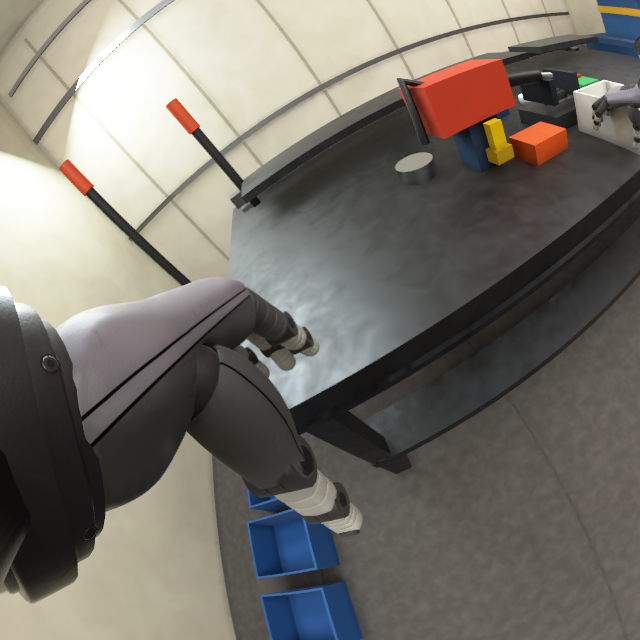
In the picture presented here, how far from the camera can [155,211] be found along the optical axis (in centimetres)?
190.5

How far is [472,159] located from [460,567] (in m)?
1.248

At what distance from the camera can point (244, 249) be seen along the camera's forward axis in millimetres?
916

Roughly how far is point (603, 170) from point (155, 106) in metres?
2.343

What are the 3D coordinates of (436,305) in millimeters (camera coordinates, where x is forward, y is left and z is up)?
(404, -170, 21)

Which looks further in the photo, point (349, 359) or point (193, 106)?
point (193, 106)

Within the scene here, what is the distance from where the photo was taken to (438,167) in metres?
0.619

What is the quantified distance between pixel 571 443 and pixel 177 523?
1757 mm

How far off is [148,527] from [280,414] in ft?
4.826

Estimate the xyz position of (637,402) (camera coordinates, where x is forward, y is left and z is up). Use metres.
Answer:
(0.602, -1.211, -0.315)

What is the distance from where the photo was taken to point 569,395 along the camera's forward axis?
32.08 inches

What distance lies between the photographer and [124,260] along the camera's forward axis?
1.817 metres

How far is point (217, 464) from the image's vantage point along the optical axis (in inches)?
61.25

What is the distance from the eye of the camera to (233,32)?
121.2cm

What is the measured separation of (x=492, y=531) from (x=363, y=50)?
2813 millimetres

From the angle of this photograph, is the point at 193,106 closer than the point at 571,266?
No

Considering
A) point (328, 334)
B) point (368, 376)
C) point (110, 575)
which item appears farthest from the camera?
point (110, 575)

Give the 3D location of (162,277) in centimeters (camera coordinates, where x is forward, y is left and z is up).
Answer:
(218.7, 131.8, 35.6)

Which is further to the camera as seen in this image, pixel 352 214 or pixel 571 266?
pixel 571 266

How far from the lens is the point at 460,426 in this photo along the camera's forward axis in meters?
1.020

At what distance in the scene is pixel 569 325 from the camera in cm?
73.5

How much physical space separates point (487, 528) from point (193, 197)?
258.0cm

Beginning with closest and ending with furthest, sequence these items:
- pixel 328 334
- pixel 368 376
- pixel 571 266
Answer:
pixel 368 376
pixel 328 334
pixel 571 266
